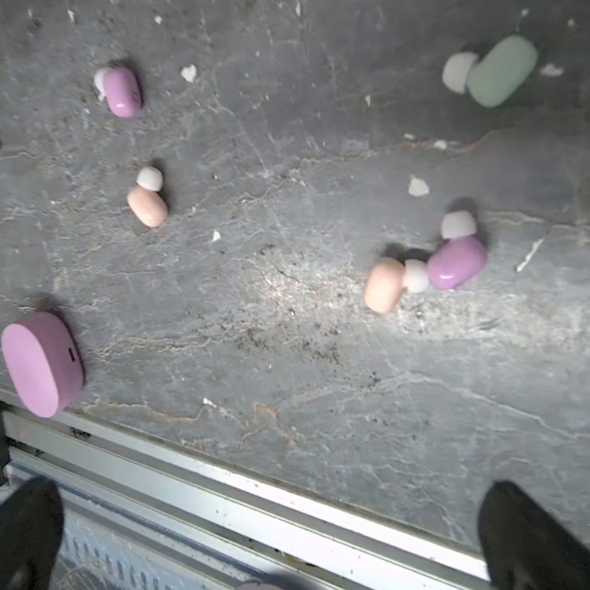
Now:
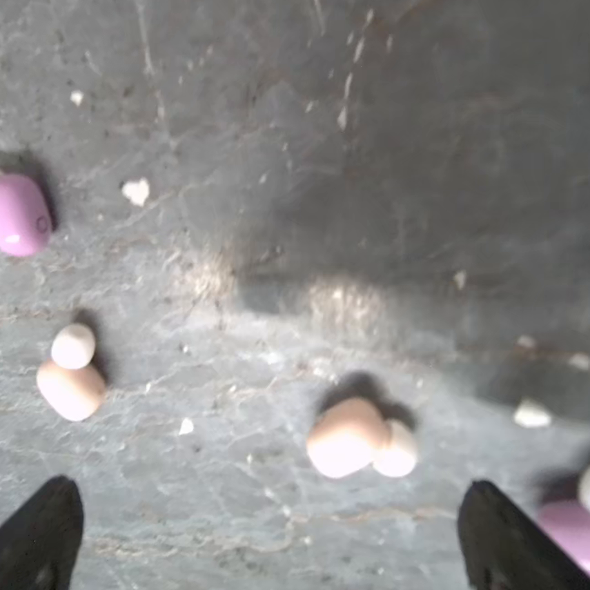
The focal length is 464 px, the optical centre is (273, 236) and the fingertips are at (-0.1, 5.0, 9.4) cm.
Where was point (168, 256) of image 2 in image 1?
[206, 113]
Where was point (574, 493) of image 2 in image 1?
[441, 236]
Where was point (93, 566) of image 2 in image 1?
[155, 365]
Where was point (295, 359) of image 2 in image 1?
[279, 172]
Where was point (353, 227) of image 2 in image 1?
[308, 76]
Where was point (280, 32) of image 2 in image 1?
out of view
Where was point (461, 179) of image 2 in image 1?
[363, 36]
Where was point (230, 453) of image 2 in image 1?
[243, 252]
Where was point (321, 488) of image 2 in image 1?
[299, 268]
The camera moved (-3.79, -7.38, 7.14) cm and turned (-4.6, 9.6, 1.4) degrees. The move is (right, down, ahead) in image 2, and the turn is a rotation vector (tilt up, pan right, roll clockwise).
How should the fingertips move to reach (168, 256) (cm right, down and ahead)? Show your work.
Match in image 1: (206, 113)
Lens distortion: small
Without the rotation = (206, 113) rotated by (4.6, -9.6, -1.4) degrees = (117, 69)
Shift in y = 69 − 256 = -187 px
Pixels from centre = 69 − 236 = -167 px
Depth = (focal length × move down − pixels from centre × move ahead) ÷ shift = (464 × (-7.38) − (-167) × 7.14) ÷ (-187) = (-3424.32 − (-1192.38)) ÷ (-187) = -2231.94 ÷ (-187) = 11.9 cm
Right of the camera = (x − centre x) × depth ÷ focal length = (168 − 273) × 11.9 ÷ 464 = -2.7 cm
Down from the camera = (y − centre y) × depth ÷ focal length = (256 − 236) × 11.9 ÷ 464 = 0.5 cm
Offset = (right, down, depth) − fingertips = (-2.7, 0.5, 11.9) − (-0.1, 5.0, 9.4) = (-2.6, -4.5, 2.5) cm
Would closing now pinch that exact spot? no
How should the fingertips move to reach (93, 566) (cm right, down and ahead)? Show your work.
Match in image 1: (155, 365)
Lens distortion: small
Without the rotation = (155, 365) rotated by (4.6, -9.6, -1.4) degrees = (74, 336)
Shift in y = 336 − 566 = -230 px
Pixels from centre = 336 − 236 = 100 px
Depth = (focal length × move down − pixels from centre × move ahead) ÷ shift = (464 × (-7.38) − 100 × 7.14) ÷ (-230) = (-3424.32 − 714) ÷ (-230) = -4138.32 ÷ (-230) = 18.0 cm
Right of the camera ≈ -6.9 cm
Down from the camera ≈ 12.0 cm
Offset = (right, down, depth) − fingertips = (-6.9, 12.0, 18.0) − (-0.1, 5.0, 9.4) = (-6.8, 7.0, 8.6) cm
Would closing now pinch that exact spot? no
